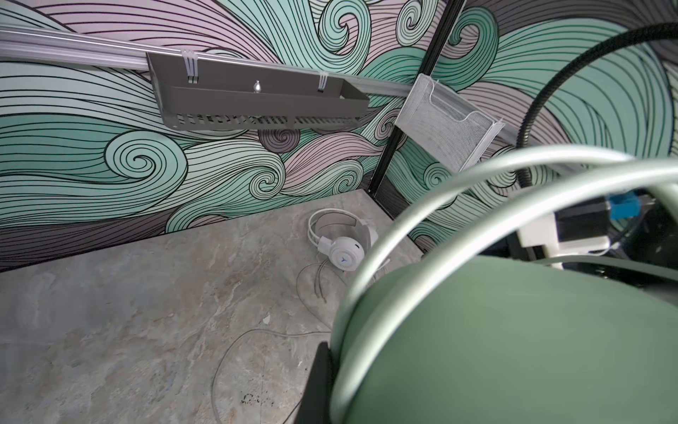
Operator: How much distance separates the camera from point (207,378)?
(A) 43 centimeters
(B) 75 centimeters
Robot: A
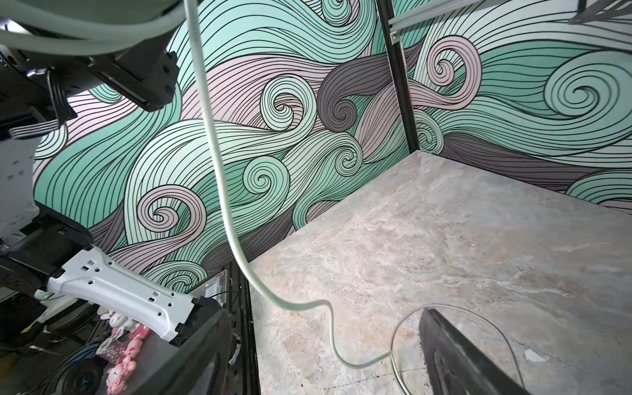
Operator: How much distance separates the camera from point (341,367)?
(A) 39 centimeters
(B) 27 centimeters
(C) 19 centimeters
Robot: A
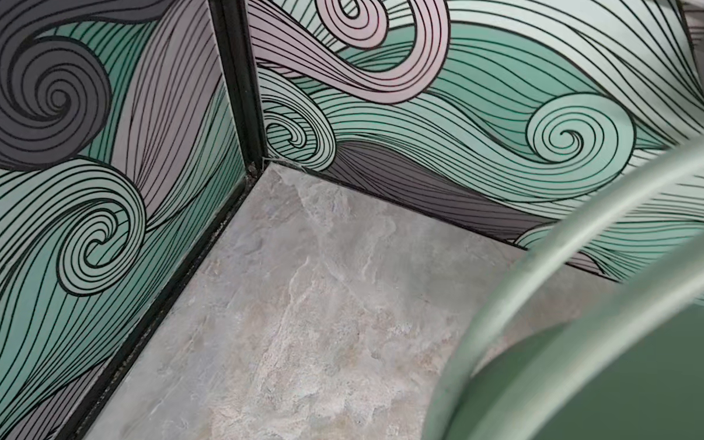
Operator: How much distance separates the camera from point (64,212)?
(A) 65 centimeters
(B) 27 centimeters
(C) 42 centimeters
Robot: C
